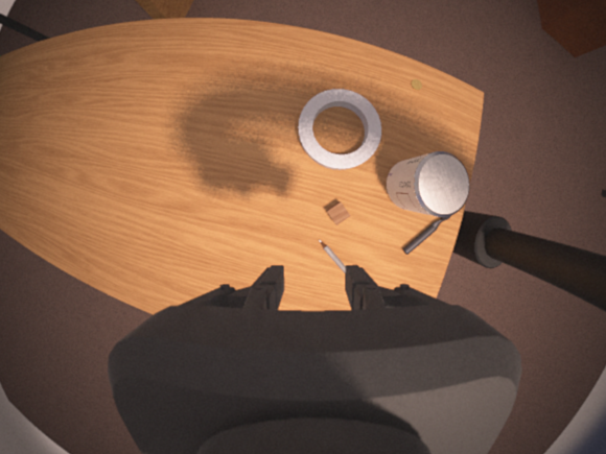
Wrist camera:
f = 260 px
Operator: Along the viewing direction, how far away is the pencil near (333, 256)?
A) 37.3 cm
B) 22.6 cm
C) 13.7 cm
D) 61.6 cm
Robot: A)
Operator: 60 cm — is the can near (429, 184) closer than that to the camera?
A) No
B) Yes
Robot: B)
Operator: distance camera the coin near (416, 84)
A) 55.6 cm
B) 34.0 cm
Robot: B)
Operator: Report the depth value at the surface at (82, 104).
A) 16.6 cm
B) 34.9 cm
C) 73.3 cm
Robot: B)
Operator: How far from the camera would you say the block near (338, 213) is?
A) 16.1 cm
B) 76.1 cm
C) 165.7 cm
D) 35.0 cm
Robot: D)
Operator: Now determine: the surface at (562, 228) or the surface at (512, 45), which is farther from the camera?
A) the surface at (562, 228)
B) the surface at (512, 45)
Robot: A)
